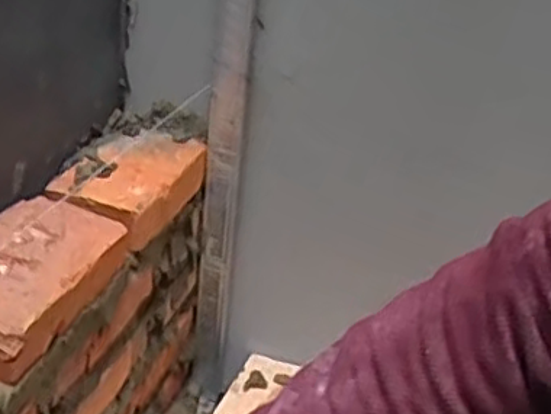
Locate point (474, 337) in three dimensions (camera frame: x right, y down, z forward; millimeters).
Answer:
(85, 56, 357)

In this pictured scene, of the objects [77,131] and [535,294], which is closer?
[535,294]

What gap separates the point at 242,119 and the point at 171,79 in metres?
0.09

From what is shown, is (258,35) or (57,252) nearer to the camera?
(57,252)

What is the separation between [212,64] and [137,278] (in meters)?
0.23

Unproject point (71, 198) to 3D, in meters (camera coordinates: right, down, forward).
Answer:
(-0.182, -0.008, 0.747)

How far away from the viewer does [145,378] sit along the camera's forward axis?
87.3cm

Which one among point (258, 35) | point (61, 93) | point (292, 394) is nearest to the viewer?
point (292, 394)

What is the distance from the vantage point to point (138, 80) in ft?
2.97

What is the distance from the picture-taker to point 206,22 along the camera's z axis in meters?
0.84

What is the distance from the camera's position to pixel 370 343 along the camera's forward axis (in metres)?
0.38

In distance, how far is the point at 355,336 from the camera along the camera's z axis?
398mm

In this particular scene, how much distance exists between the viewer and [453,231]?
100.4 centimetres

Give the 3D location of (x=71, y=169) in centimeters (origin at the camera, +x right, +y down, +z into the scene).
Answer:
(-19.3, -3.6, 79.1)

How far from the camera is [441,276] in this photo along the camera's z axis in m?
0.39

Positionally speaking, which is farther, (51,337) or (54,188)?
(54,188)

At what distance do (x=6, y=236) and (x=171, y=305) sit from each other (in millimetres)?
267

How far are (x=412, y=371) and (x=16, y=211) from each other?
0.44 meters

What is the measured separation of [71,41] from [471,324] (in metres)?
0.53

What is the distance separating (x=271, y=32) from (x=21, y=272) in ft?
1.20

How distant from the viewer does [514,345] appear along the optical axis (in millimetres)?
348

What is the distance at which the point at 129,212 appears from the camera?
0.74 m

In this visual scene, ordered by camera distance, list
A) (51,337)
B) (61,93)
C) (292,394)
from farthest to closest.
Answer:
(61,93), (51,337), (292,394)
